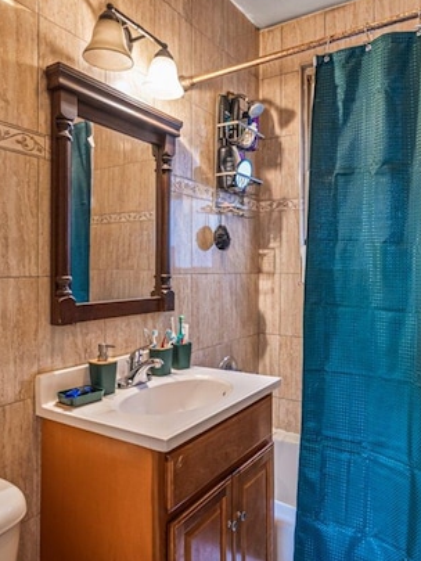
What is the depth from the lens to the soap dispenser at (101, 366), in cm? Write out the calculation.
Edge pixels: (104, 343), (104, 395)
Actual size across the line of sight ≈ 16.9 cm
Apparent size = 395 − 343 = 52 px
Focal length ≈ 410 px
Distance from the camera = focal length × actual size / apparent size = 410 × 16.9 / 52 = 133.2 cm
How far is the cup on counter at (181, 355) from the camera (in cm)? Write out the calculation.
Edge pixels: (182, 342), (182, 369)
Actual size across the line of sight ≈ 11.1 cm
Apparent size = 369 − 342 = 27 px
Distance from the camera = focal length × actual size / apparent size = 410 × 11.1 / 27 = 168.6 cm
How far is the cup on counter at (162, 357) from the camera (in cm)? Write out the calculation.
Edge pixels: (161, 347), (161, 376)
Actual size across the line of sight ≈ 11.2 cm
Apparent size = 376 − 347 = 29 px
Distance from the camera = focal length × actual size / apparent size = 410 × 11.2 / 29 = 158.3 cm
